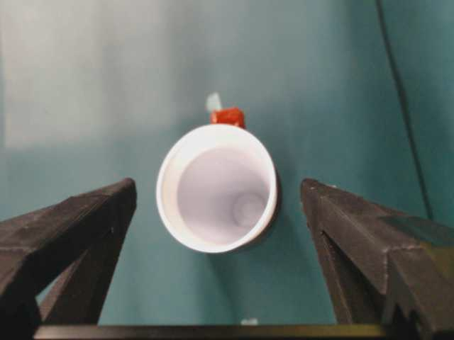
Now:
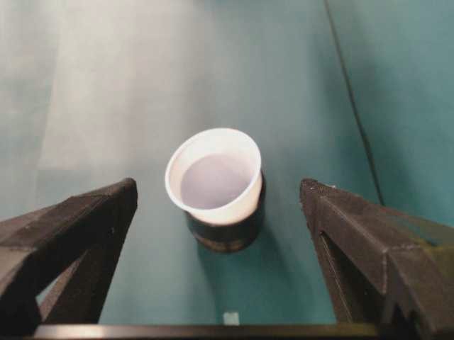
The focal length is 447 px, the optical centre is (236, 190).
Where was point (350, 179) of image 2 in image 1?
[379, 142]
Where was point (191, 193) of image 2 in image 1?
[190, 197]
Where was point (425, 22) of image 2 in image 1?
out of view
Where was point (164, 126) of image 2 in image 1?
[147, 83]
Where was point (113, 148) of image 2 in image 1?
[89, 119]
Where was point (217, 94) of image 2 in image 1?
[208, 30]
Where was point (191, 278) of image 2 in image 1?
[202, 282]
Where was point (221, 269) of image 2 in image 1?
[234, 269]
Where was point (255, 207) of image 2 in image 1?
[269, 216]
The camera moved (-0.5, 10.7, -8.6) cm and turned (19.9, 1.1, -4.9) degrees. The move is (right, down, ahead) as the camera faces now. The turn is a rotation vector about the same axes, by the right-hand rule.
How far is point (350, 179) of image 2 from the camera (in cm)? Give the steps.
Match in image 1: (379, 142)
Lens distortion: small
With the camera's turn undone = (379, 142) rotated by (-19.9, -1.1, 4.9) degrees = (370, 312)
Disparity in y = 312 - 179 = 133 px
Pixels from centre = 312 - 190 = 122 px
Depth = (focal length * move down - pixels from centre * move ahead) / disparity = (447 * 10.7 - 122 * (-8.6)) / 133 = (4782.9 - (-1049.2)) / 133 = 5832.1 / 133 = 43.9 cm
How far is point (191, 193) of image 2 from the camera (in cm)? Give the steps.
Match in image 1: (190, 197)
Lens distortion: small
With the camera's turn undone = (190, 197) rotated by (-19.9, -1.1, 4.9) degrees = (170, 355)
Disparity in y = 355 - 193 = 162 px
Pixels from centre = 355 - 190 = 165 px
Depth = (focal length * move down - pixels from centre * move ahead) / disparity = (447 * 10.7 - 165 * (-8.6)) / 162 = (4782.9 - (-1419)) / 162 = 6201.9 / 162 = 38.3 cm
